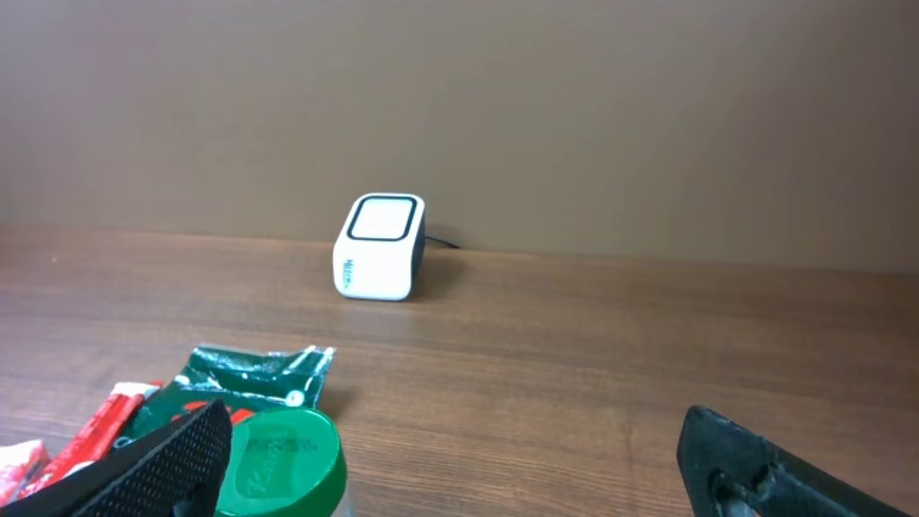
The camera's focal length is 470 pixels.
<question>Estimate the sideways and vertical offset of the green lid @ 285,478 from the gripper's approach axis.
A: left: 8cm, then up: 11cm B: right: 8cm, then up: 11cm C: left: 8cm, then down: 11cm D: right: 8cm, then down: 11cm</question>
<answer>C</answer>
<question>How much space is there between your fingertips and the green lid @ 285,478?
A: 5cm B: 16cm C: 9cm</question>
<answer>B</answer>
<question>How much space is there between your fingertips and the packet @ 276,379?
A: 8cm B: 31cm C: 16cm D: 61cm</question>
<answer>B</answer>
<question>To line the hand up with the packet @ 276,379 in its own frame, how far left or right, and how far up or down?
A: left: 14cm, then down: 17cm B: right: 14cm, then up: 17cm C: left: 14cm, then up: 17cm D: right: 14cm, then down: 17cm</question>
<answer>A</answer>
